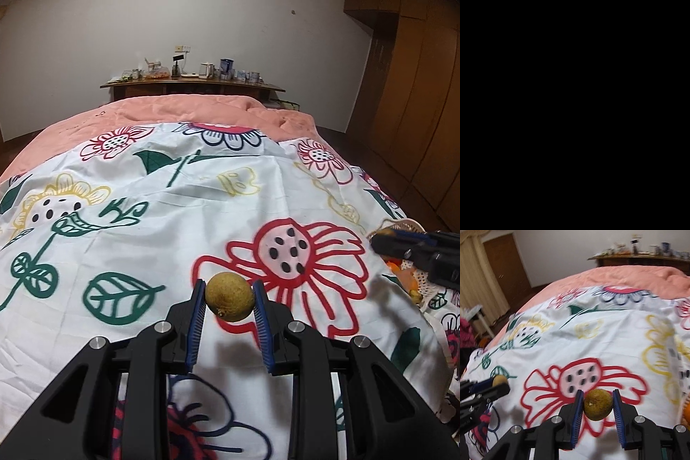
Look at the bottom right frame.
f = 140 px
distance from the surface at (497,354) to the surface at (673,358)?
Somewhere around 0.387 metres.
Which has more distance from the camera: the surface at (614,452) or the surface at (673,358)?
The farther one is the surface at (673,358).
Need depth of the surface at (536,399) from the camera.
About 0.213 metres from the camera.
Judging by depth only, is the surface at (497,354) nearer to the viewer than the surface at (680,408)? True or false?
false
What's the depth to the surface at (496,384)?
Maybe 0.169 metres.
